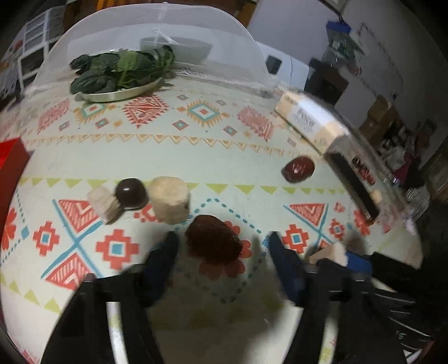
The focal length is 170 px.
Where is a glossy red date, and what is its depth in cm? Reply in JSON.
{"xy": [297, 169], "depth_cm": 19.6}
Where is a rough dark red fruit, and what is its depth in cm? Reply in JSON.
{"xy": [212, 240], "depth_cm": 12.1}
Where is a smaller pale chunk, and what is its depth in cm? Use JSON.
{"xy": [103, 204], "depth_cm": 10.2}
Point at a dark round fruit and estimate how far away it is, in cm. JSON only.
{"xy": [131, 193], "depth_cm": 11.7}
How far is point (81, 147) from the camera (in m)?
0.15
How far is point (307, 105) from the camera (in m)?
0.28
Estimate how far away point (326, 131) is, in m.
0.25
